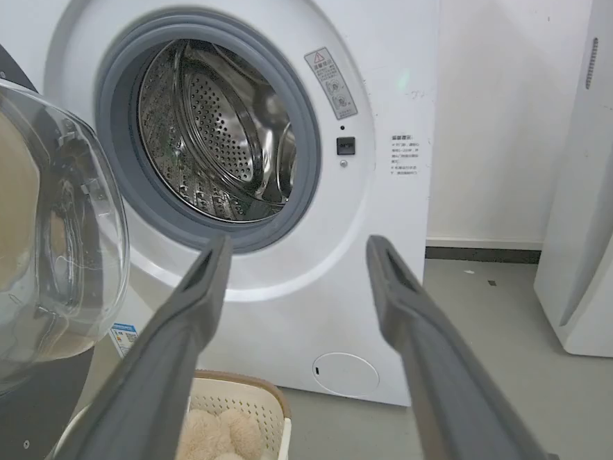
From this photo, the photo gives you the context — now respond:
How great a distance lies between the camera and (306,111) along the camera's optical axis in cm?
40.9

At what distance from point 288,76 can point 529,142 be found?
690 mm

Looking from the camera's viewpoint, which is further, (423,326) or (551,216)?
(551,216)

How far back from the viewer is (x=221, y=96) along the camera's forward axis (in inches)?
31.54

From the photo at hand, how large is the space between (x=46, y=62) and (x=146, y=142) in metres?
0.175

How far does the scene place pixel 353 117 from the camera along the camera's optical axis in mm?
401

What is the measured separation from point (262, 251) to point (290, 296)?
82 mm

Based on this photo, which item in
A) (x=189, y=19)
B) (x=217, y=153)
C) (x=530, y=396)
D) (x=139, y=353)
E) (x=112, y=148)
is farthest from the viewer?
(x=217, y=153)

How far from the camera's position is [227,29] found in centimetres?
38.3

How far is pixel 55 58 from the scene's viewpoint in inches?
17.49

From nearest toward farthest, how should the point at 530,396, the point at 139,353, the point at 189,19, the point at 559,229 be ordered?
the point at 139,353
the point at 189,19
the point at 530,396
the point at 559,229

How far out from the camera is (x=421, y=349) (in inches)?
2.95

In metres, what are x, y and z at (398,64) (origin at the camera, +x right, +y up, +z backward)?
(0.094, 0.169, -0.347)

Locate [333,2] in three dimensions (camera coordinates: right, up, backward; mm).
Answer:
(27, 227, -336)

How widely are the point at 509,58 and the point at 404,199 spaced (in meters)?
0.579

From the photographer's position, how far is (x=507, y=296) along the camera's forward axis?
857mm

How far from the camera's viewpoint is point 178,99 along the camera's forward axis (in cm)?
80.1

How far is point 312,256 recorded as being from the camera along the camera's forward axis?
507 millimetres

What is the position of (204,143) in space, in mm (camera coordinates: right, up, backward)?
(-261, 222, -863)

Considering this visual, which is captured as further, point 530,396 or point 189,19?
point 530,396

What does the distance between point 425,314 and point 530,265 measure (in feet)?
3.469

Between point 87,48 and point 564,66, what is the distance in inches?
35.60

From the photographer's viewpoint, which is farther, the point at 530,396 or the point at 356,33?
the point at 530,396
